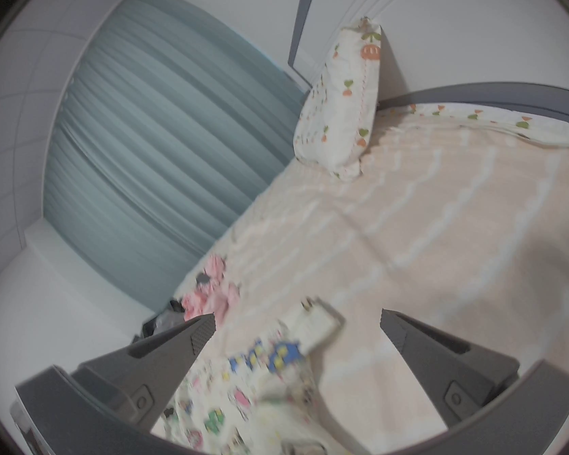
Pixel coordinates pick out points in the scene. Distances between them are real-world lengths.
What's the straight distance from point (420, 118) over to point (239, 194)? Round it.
about 136 cm
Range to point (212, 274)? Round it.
about 67 cm
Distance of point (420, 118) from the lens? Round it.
about 30 cm
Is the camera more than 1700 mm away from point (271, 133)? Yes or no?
no
